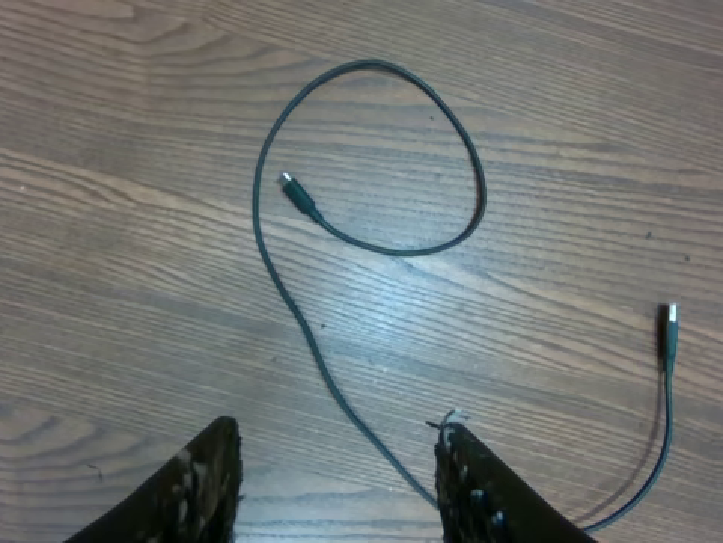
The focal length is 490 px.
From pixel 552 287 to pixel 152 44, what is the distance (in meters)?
0.33

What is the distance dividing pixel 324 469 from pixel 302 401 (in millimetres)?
48

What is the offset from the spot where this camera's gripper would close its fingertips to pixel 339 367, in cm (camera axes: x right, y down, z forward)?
(-1.1, 3.1, 23.9)

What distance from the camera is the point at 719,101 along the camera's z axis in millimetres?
394

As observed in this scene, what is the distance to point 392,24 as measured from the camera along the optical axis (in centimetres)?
36.4

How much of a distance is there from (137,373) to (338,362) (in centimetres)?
13.3

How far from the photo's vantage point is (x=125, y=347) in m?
0.32

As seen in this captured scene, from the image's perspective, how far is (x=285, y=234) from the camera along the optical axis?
338 mm

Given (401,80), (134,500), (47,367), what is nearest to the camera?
(134,500)

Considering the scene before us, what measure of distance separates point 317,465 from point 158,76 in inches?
11.39

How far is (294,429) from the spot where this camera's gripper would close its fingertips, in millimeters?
246

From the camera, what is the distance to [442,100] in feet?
1.19

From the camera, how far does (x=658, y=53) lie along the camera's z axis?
1.284ft

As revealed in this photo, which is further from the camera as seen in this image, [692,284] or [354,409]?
[692,284]

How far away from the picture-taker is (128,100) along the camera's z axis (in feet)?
1.09

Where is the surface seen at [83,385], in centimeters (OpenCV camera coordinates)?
(-18.1, 7.4, 31.1)

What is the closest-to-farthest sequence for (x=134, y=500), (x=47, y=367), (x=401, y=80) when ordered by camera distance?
1. (x=134, y=500)
2. (x=47, y=367)
3. (x=401, y=80)

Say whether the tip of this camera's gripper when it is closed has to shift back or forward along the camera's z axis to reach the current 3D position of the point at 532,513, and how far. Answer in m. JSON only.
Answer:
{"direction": "back", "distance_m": 0.034}

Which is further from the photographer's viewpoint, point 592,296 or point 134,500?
point 592,296

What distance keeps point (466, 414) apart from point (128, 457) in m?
0.23

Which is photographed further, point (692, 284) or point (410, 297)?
point (692, 284)

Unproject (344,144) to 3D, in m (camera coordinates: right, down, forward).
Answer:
(-0.013, -0.091, 0.350)

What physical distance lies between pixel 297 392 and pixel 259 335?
0.152 feet

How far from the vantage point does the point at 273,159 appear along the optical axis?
342 millimetres

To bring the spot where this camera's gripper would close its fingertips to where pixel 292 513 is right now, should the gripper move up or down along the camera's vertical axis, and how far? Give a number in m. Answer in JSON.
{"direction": "down", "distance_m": 0.126}

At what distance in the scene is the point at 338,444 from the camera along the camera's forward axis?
329mm

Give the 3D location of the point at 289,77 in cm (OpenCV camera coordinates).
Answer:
(-5.2, -13.9, 34.9)
